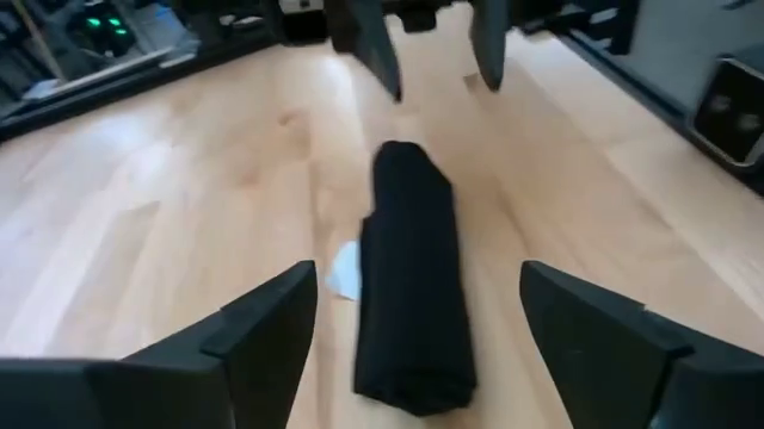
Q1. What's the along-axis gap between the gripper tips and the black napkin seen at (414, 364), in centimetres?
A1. 3 cm

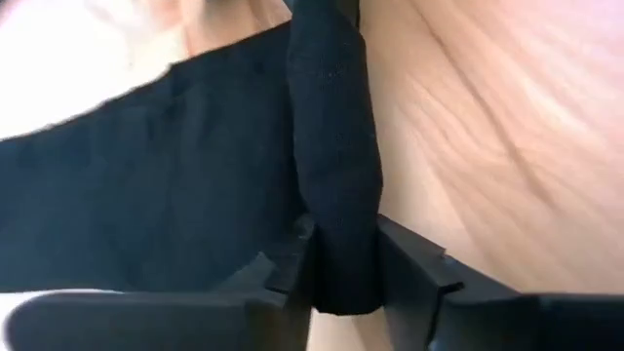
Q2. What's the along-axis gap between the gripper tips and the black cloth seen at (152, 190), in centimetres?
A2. 5 cm

